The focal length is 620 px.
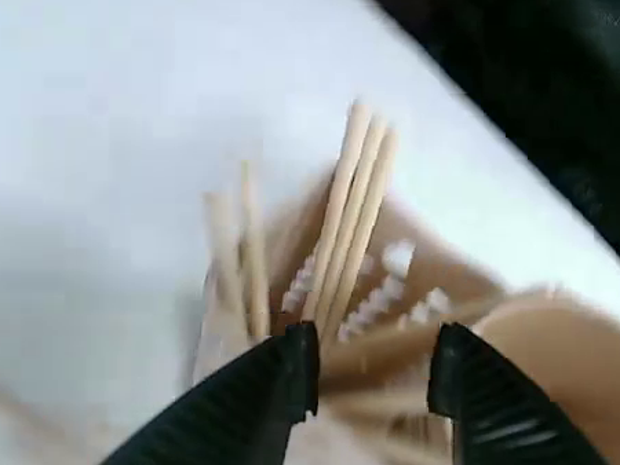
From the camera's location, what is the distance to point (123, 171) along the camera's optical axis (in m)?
0.360

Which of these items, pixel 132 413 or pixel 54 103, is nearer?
pixel 132 413

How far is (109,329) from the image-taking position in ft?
1.048

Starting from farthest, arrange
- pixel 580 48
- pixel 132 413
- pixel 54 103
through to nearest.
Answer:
1. pixel 580 48
2. pixel 54 103
3. pixel 132 413

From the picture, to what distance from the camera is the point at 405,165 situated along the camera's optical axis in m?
0.409

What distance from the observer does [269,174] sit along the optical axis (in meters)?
0.382

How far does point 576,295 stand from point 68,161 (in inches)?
12.52

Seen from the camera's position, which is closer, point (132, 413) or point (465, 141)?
point (132, 413)

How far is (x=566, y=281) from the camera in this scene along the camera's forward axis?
0.397 metres

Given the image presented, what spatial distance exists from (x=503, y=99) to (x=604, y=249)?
0.369 m

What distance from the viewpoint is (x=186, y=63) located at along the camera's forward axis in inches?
15.96

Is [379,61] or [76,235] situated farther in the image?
[379,61]

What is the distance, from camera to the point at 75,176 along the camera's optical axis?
0.352 meters

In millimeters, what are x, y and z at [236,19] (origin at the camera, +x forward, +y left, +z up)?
(434, 50, 145)

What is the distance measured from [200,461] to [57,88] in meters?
0.332

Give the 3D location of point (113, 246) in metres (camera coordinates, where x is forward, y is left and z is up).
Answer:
(0.339, 0.103, -0.008)

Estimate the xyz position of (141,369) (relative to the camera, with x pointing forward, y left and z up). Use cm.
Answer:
(31.5, 8.3, -6.8)

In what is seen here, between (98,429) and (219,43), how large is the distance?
0.825 feet

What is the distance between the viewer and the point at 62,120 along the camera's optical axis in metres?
0.366

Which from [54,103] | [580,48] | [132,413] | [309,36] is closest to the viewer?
[132,413]

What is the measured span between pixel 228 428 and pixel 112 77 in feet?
1.084

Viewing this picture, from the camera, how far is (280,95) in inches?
16.19

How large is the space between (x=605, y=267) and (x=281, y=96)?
24.6 centimetres
